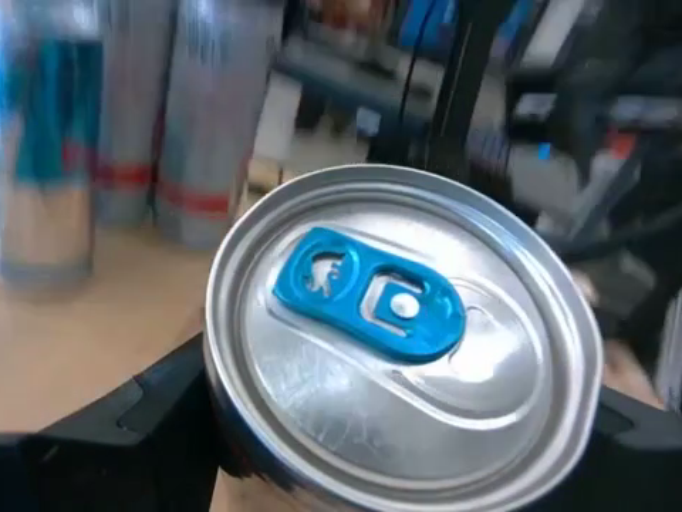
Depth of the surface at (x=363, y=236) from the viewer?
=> approximately 81 mm
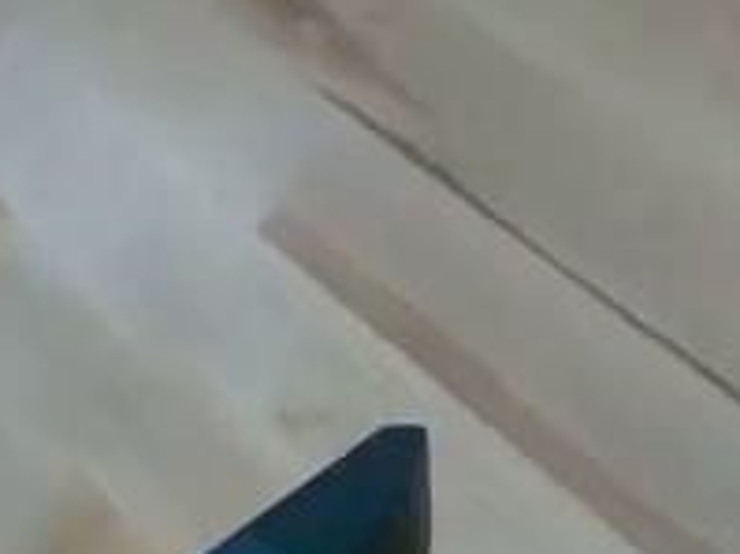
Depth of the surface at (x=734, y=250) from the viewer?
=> approximately 299 mm
